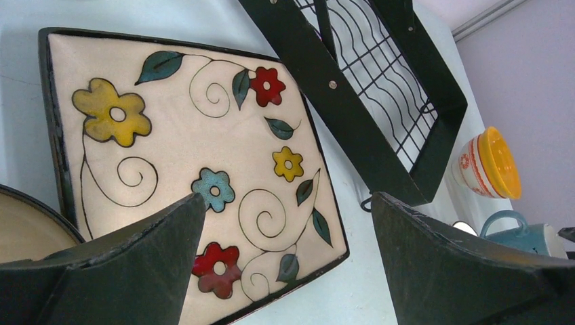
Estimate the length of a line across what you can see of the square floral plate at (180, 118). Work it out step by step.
Actual size ~ 21.3 cm
Edge pixels: (59, 187), (319, 146)
Size in the image = sqrt((319 - 59)**2 + (187 - 146)**2) = 263 px
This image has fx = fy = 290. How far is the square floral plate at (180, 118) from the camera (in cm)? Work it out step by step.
Distance = focal length * actual size / size in the image = 290 * 21.3 / 263 = 23.5 cm
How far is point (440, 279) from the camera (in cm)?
8.1
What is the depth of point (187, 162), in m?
0.220
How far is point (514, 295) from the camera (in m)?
0.055
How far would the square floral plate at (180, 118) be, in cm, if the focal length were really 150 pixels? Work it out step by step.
Distance = focal length * actual size / size in the image = 150 * 21.3 / 263 = 12.1 cm
